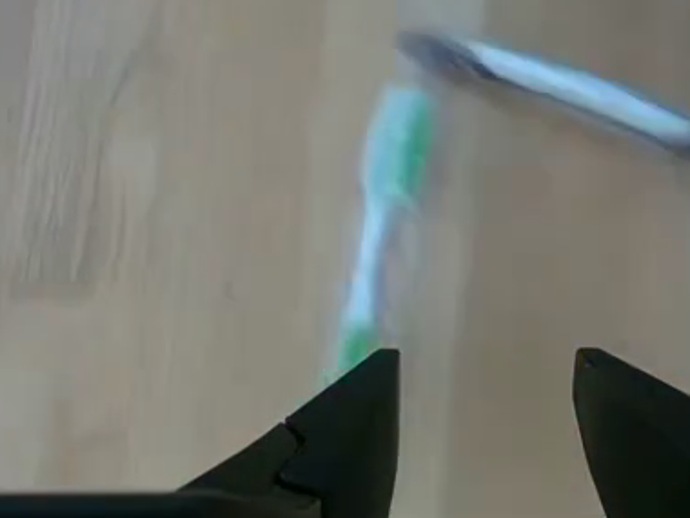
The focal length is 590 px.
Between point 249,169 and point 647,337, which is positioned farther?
point 249,169

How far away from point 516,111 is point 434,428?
8.7 centimetres

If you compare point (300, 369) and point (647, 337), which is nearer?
point (647, 337)

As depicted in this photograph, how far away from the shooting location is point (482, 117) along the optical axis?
15.6cm

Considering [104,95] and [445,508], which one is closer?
[445,508]

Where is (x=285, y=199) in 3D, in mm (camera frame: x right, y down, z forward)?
(-16, -17, 168)

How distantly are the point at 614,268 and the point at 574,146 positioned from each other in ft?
0.111

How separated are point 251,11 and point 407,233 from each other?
0.079 m

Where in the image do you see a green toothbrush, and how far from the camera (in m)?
(385, 206), 0.160 m

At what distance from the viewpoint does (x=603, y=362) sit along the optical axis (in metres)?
0.093

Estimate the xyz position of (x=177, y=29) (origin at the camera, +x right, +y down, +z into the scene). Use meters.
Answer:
(-0.048, -0.067, 0.180)

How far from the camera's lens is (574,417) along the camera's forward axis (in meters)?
0.144

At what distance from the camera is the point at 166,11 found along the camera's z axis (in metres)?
0.181

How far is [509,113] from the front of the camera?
15.4 centimetres

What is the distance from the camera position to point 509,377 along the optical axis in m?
0.149

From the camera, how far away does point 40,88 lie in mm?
189

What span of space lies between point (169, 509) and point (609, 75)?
0.495ft

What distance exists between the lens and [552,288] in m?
0.148
